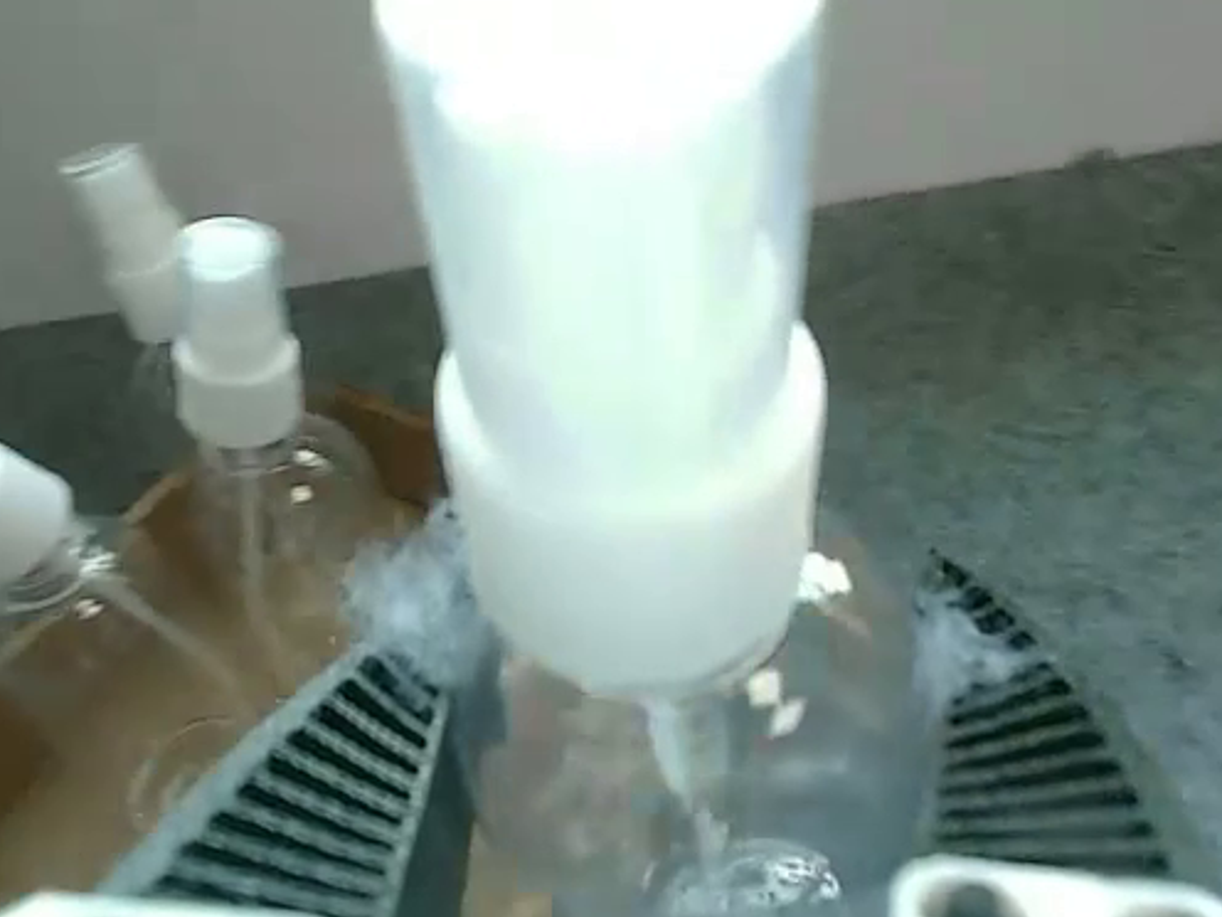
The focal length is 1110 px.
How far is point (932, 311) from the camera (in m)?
0.380
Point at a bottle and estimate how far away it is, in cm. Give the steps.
Pixel: (287, 481)
Endpoints: (195, 478), (331, 421)
Apparent size = sqrt((331 - 195)^2 + (478 - 421)^2) = 147 px
Physical size: about 3.1 cm
Distance = focal length * physical size / apparent size = 1110 * 3.1 / 147 = 23.4 cm
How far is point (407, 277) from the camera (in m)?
0.426
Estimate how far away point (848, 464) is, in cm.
33.7
